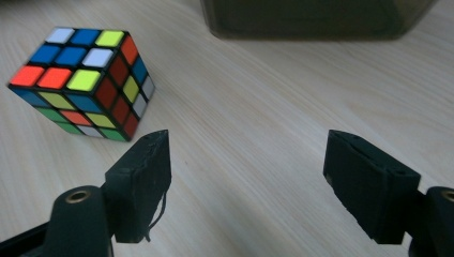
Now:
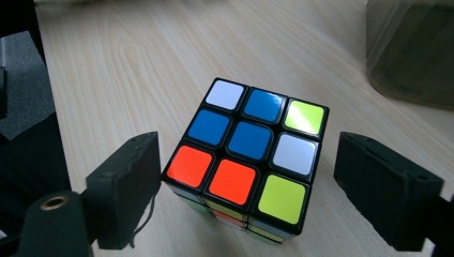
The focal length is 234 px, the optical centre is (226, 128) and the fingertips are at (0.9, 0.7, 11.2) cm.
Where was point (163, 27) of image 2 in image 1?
[52, 17]
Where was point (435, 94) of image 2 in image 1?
[258, 26]
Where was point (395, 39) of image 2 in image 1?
out of view
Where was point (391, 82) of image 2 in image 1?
[220, 25]
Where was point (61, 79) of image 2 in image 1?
out of view
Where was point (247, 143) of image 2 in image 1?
[68, 57]
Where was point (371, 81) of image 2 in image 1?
[209, 30]
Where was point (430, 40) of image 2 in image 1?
out of view
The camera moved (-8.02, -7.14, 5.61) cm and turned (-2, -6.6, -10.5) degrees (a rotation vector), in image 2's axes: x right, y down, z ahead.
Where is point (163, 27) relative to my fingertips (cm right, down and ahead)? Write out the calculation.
Same point in image 1: (52, 17)
Lens distortion: small
With the camera's turn undone = (52, 17) rotated by (2, 6.6, 10.5) degrees = (110, -11)
Disparity in x = 110 - 163 = -53 px
Pixels from centre = 110 - 226 = -116 px
Depth = (focal length · move right - pixels from centre · move ahead) / disparity = (234 · (-8.02) - (-116) · 5.61) / (-53) = (-1876.68 - (-650.76)) / (-53) = -1225.92 / (-53) = 23.1 cm
Right of the camera = (x - centre x) · depth / focal length = (163 - 226) · 23.1 / 234 = -6.2 cm
Down from the camera = (y - centre y) · depth / focal length = (27 - 128) · 23.1 / 234 = -10.0 cm
From the fingertips = (right, down, depth) - fingertips = (-6.2, -10.0, 23.1) - (0.9, 0.7, 11.2) = (-7.1, -10.7, 11.9) cm
Would closing now pinch that exact spot? no
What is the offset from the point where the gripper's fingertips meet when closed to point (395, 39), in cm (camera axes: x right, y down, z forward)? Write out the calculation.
Same point in image 1: out of view, so can't triangulate
Estimated depth ≈ 13.8 cm
Right of the camera = (x - centre x) · depth / focal length = (395 - 226) · 13.8 / 234 = 10.0 cm
Down from the camera = (y - centre y) · depth / focal length = (39 - 128) · 13.8 / 234 = -5.2 cm
From the fingertips = (right, down, depth) - fingertips = (10.0, -5.2, 13.8) - (0.9, 0.7, 11.2) = (9.1, -5.9, 2.6) cm
Would closing now pinch that exact spot? no
